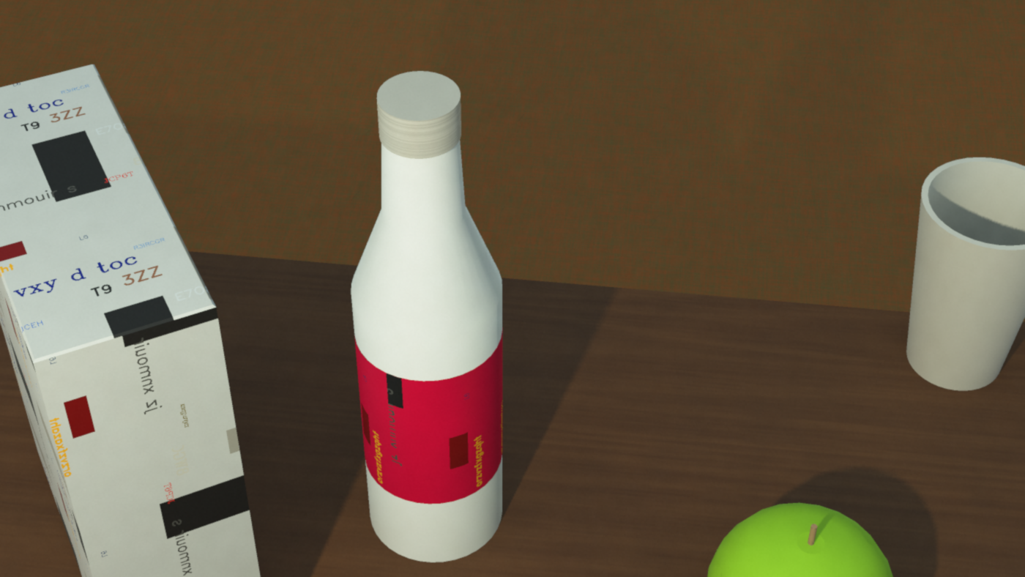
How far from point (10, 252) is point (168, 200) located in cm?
160.8

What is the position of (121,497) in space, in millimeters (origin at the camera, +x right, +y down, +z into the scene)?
(-139, 75, 583)

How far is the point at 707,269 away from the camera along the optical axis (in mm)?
2051

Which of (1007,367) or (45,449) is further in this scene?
(1007,367)

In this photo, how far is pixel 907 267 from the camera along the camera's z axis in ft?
6.743

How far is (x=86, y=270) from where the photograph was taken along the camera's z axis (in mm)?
558

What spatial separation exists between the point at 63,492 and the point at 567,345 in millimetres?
285

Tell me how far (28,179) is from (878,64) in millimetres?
1942

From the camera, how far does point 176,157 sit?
2.211 m

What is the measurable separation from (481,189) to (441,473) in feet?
4.918

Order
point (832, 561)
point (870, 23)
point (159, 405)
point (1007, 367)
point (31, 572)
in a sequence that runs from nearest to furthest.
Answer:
point (159, 405) < point (832, 561) < point (31, 572) < point (1007, 367) < point (870, 23)

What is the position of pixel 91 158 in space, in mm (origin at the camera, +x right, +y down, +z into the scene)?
(-155, -48, 603)

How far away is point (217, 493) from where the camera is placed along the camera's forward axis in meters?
0.604

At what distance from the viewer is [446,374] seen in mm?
642

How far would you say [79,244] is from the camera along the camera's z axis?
1.864ft

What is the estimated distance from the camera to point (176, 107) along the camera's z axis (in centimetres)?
229.4

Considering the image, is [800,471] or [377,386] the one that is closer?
[377,386]
